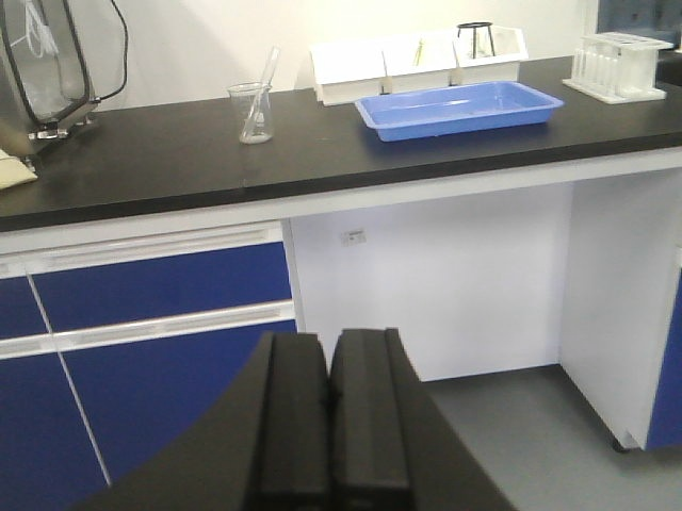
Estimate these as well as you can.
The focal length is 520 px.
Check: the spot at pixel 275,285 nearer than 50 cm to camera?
no

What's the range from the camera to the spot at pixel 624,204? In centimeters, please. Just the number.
102.9

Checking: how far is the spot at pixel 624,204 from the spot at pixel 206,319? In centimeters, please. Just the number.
81.8

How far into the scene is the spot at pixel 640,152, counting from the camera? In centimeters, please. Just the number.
80.1

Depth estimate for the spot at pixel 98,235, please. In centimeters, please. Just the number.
78.6

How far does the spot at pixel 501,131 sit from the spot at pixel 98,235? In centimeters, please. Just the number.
66.1

